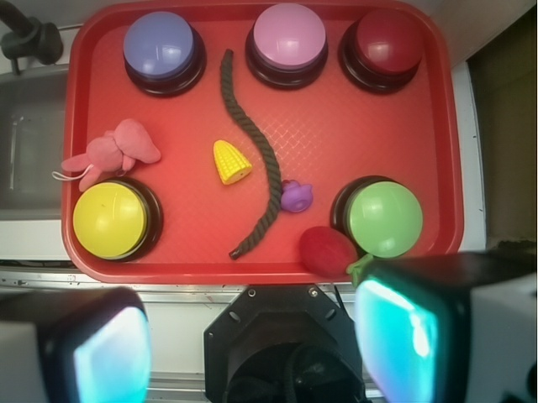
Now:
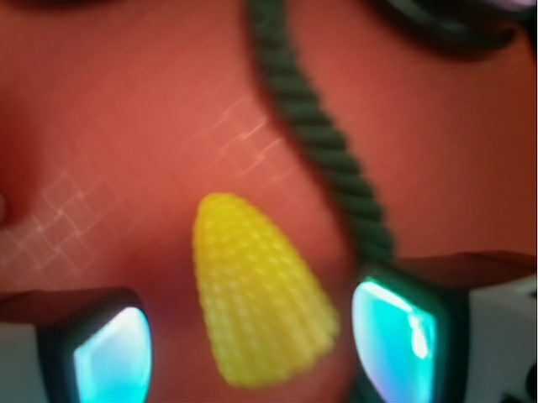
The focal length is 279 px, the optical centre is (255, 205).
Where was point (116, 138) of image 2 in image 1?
[189, 133]
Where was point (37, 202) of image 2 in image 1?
[168, 154]
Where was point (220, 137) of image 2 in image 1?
[219, 128]
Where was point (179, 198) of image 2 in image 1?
[209, 147]
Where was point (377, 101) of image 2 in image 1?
[268, 109]
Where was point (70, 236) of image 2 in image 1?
[179, 162]
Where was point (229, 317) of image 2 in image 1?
[223, 164]
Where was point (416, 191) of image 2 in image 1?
[286, 136]
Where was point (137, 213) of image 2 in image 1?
[198, 153]
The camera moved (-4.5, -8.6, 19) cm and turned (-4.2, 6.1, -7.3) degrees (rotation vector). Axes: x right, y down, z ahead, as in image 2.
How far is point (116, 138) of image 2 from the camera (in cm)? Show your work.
In image 1: (189, 133)
Lens distortion: small
With the camera's turn undone = (189, 133) rotated by (4.2, -6.1, 7.3) degrees = (167, 98)
Parallax in x = 167 - 116 = 51 px
Pixels from centre = 167 - 255 = -88 px
Depth = (focal length × move right - pixels from centre × move ahead) / parallax = (279 × (-4.5) - (-88) × 19) / 51 = (-1255.5 - (-1672)) / 51 = 416.5 / 51 = 8.2 cm
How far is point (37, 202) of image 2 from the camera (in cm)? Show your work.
In image 1: (168, 154)
Lens distortion: too large to triangulate
Estimated depth ≈ 8.0 cm
